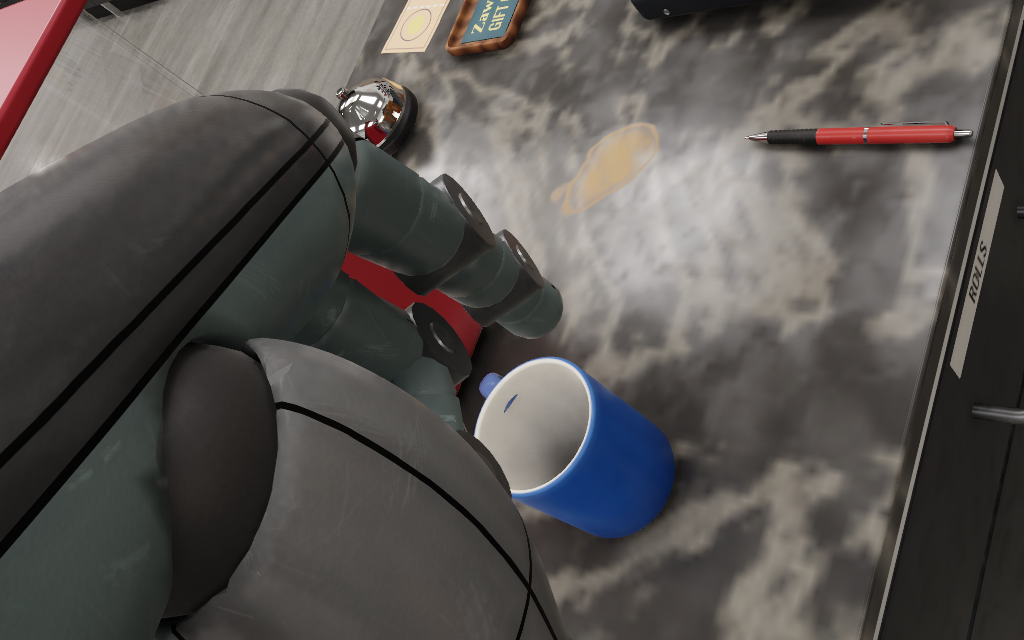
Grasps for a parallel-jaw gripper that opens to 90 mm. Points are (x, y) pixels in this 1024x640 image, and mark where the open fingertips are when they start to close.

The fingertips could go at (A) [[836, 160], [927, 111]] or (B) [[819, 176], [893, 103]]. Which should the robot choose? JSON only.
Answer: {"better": "B", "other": "slips"}

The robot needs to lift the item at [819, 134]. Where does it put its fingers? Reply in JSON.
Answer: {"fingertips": [[847, 161], [861, 118]]}

